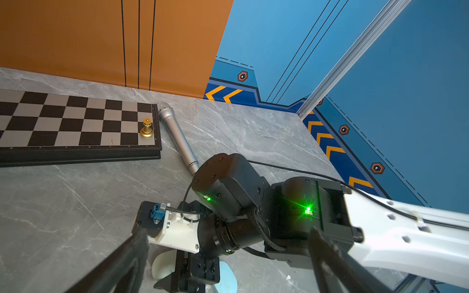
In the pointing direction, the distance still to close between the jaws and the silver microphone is 0.40 m.
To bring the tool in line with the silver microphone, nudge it left.
